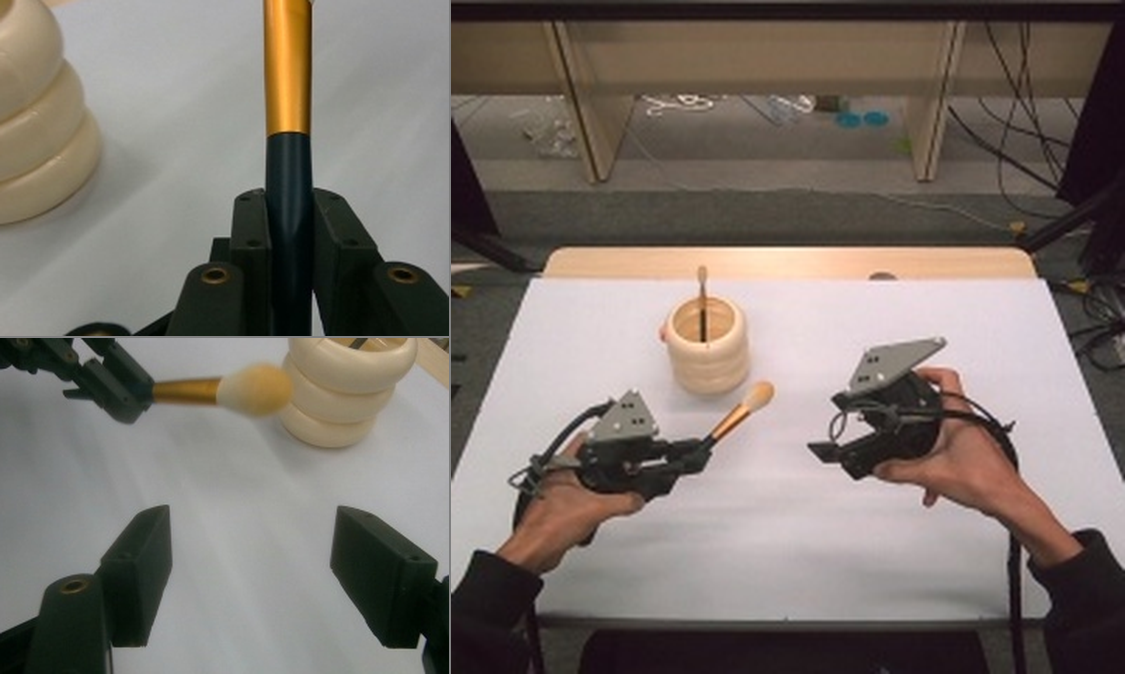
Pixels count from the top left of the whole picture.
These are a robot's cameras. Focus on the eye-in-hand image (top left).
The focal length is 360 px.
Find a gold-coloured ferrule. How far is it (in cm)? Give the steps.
Position in the image: (287, 66)
Endpoints: (265, 65), (311, 65)
Size in pixels = 311 − 265 = 46 px
True size ≈ 1.3 cm
Distance = focal length × true size ÷ size in pixels = 360 × 1.3 ÷ 46 = 10.2 cm
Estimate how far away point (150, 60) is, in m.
0.31
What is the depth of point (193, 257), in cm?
19.6
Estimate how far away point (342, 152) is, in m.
0.25
